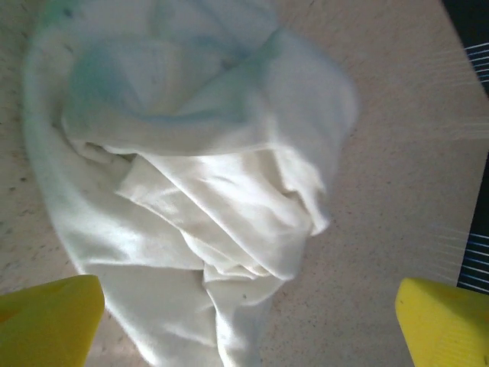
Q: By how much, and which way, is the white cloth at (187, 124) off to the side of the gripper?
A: The lateral offset of the white cloth at (187, 124) from the gripper fingertips is 3.1 centimetres to the left.
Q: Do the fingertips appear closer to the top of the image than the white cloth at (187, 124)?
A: No.
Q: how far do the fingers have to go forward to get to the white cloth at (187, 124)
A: The along-axis distance from the fingertips to the white cloth at (187, 124) works out to 7.5 centimetres.
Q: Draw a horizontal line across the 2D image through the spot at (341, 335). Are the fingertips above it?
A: Yes.
